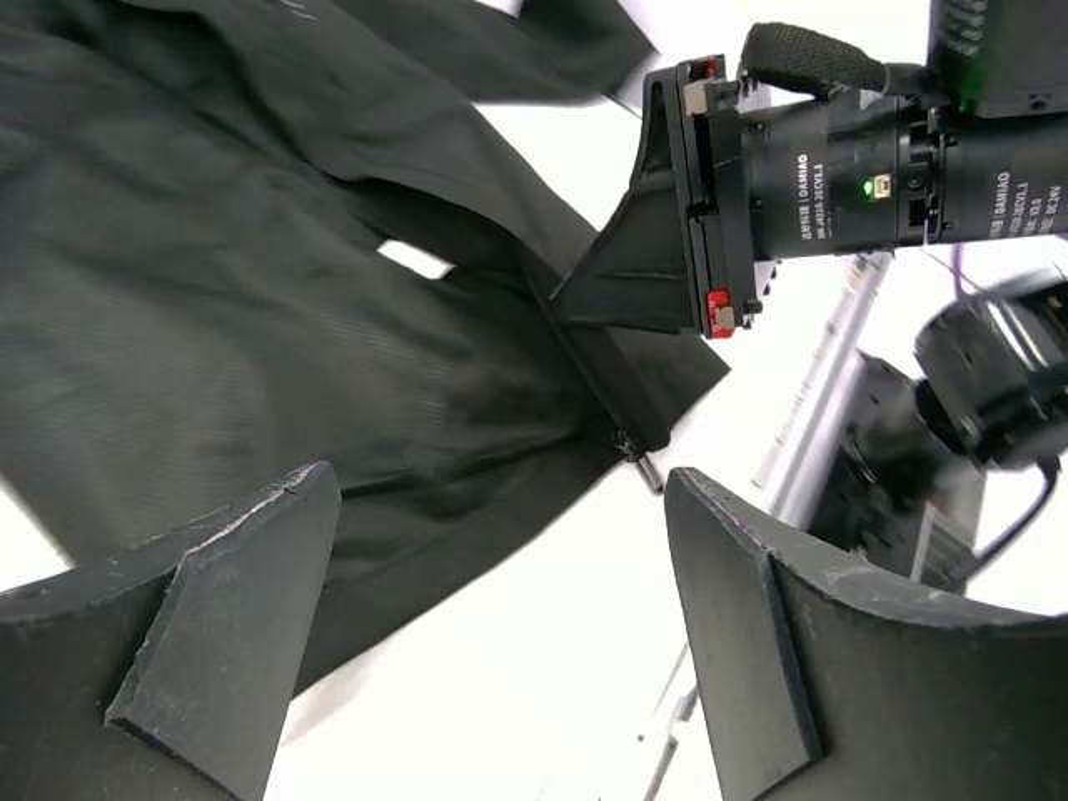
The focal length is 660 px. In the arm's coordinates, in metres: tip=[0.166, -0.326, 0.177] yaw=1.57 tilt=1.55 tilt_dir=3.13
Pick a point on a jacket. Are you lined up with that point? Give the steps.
Jacket: at (217, 317)
Spot straight below the gripper: (385, 671)
Offset right in the picture ≈ -0.100 m
Offset up in the picture ≈ 0.132 m
Picture right, in the arm's axes = (cos(yaw), sin(yaw)) = (cos(1.57), sin(1.57)) = (0.001, 1.000)
Picture up, in the arm's axes = (-sin(yaw), cos(yaw)) = (-1.000, 0.001)
Move = offset right * picture right + offset up * picture up = -0.100 * (0.001, 1.000) + 0.132 * (-1.000, 0.001) = (-0.132, -0.100) m
New position = tip + move = (0.166, -0.326) + (-0.132, -0.100) = (0.034, -0.426) m
Length of the move = sqrt((-0.132)^2 + (-0.100)^2) = 0.166 m
Lined up (within 0.02 m)? 0.166 >= 0.02, so no
